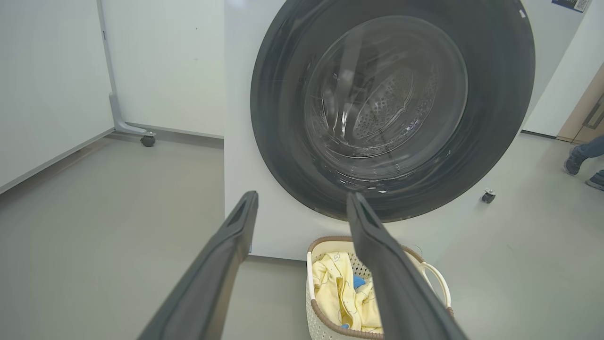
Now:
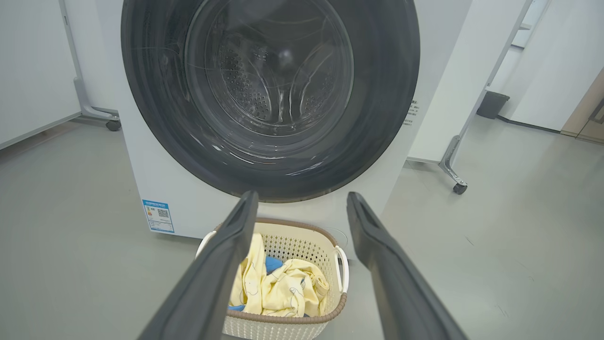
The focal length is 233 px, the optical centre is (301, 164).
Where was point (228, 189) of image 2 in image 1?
[324, 211]
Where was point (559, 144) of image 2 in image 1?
[555, 150]
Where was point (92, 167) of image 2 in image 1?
[140, 186]
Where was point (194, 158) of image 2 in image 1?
[302, 182]
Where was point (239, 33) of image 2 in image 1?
[355, 65]
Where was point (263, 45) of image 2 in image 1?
[375, 76]
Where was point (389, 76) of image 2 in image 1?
[500, 109]
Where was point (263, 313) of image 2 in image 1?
[362, 330]
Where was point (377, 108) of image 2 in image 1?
[484, 136]
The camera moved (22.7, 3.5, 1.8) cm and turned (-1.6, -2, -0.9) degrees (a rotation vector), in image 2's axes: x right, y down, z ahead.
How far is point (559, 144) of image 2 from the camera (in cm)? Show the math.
In image 1: (555, 150)
Lens distortion: too large to triangulate
Depth ≈ 217.7 cm
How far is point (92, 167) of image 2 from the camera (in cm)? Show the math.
In image 1: (140, 186)
Lens distortion: too large to triangulate
Depth ≈ 85.4 cm
